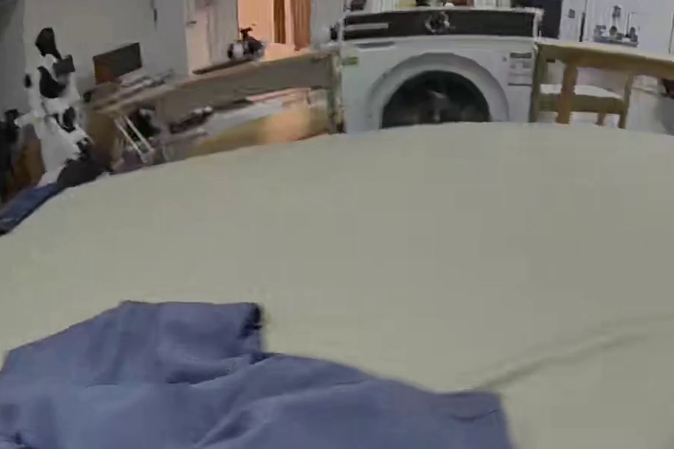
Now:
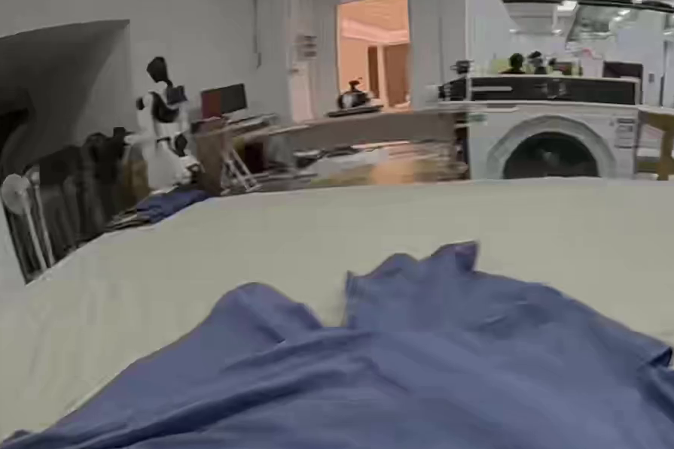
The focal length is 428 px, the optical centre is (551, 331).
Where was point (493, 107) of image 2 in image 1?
[368, 47]
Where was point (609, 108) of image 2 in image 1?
[501, 42]
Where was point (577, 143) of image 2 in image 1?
[466, 81]
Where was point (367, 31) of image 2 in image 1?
out of view
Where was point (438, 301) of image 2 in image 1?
[183, 351]
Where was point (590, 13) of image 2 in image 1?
out of view
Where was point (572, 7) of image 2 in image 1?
out of view
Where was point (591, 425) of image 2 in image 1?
out of view
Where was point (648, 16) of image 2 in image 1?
out of view
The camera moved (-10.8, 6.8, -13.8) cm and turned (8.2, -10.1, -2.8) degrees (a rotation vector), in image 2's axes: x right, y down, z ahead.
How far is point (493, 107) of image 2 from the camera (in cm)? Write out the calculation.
Match in image 1: (368, 47)
Lens distortion: too large to triangulate
Depth by eye ≈ 130.1 cm
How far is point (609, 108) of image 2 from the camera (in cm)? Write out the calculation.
Match in image 1: (501, 42)
Lens distortion: too large to triangulate
Depth by eye ≈ 130.9 cm
